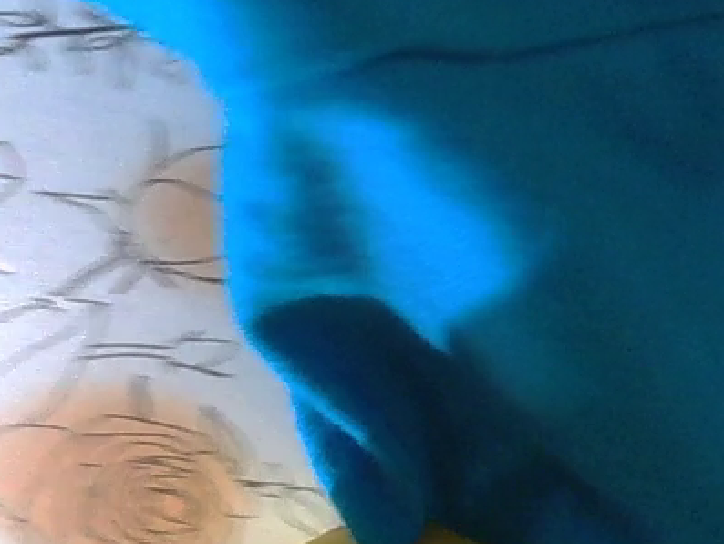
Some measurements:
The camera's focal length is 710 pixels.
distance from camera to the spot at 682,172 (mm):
79
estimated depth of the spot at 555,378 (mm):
84
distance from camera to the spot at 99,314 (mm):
84
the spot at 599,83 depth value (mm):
75
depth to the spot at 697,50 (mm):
75
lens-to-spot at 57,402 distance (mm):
86
